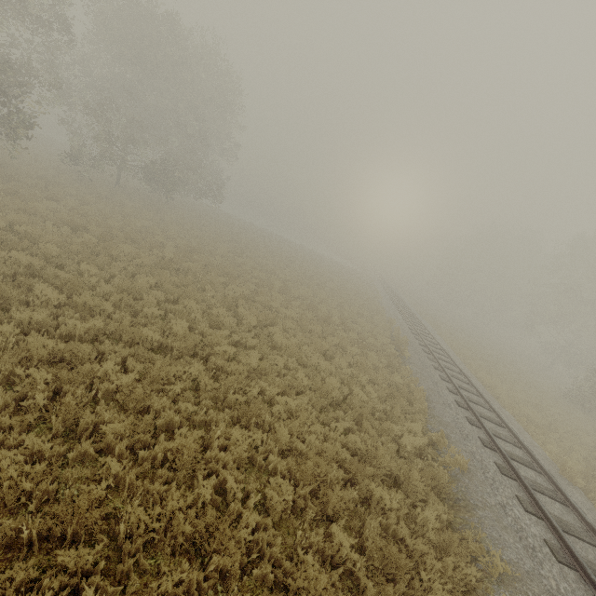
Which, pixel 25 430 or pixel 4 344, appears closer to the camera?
pixel 25 430

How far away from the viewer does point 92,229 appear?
14.3m

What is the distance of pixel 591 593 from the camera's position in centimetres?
592

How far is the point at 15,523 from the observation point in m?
3.59

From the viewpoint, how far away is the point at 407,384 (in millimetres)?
12852

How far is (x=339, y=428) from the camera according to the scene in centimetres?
809

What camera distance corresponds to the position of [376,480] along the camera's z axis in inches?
267

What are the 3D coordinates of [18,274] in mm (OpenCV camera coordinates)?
(-8165, -693, 8695)

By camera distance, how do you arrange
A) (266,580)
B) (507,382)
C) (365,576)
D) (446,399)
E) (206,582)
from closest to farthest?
(206,582) → (266,580) → (365,576) → (446,399) → (507,382)

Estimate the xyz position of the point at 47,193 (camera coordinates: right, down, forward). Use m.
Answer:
(-13.82, -5.77, 16.41)

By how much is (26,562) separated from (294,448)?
15.2ft

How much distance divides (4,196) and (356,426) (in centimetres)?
1885

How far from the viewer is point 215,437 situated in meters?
6.09

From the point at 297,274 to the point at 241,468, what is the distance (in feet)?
68.8

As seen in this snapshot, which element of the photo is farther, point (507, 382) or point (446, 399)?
point (507, 382)

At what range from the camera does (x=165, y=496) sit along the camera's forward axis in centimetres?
474

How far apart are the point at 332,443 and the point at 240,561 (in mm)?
3714

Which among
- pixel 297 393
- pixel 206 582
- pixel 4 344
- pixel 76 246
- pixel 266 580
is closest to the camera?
pixel 206 582

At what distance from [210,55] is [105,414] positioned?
33055mm

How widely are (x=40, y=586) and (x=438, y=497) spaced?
7953 millimetres

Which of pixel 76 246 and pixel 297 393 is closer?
pixel 297 393
